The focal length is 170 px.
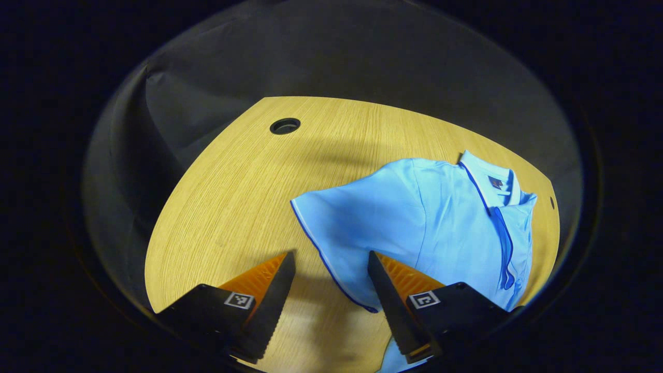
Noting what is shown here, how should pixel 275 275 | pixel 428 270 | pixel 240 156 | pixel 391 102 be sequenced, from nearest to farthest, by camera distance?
pixel 275 275 < pixel 428 270 < pixel 240 156 < pixel 391 102

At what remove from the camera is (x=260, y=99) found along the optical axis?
33.1 centimetres

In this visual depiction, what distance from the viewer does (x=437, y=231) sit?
0.148m

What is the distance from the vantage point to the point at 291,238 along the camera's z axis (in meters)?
0.158

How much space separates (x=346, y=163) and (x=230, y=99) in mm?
347

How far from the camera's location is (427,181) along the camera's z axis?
0.184m

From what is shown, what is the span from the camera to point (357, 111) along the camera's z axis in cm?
28.1

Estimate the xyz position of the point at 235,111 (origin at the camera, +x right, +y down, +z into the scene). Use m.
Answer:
(-0.243, -0.226, 0.321)

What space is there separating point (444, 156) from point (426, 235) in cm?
16.1

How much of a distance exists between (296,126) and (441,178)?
0.808ft

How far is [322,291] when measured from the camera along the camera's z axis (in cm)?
12.7

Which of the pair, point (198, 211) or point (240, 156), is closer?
point (198, 211)

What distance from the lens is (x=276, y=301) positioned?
0.084 metres

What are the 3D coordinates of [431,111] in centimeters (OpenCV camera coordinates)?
(21.2, -19.1, 26.8)

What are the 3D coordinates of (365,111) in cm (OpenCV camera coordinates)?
(6.6, -17.3, 28.3)

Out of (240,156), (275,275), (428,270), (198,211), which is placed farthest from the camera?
(240,156)

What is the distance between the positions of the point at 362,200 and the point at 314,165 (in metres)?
0.083

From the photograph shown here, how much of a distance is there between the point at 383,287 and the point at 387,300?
0.045ft

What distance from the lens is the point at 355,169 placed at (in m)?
0.205

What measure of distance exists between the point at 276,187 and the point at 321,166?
65mm

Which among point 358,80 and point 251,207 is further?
point 358,80

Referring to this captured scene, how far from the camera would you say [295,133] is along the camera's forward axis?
0.250 m

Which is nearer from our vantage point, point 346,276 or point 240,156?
point 346,276
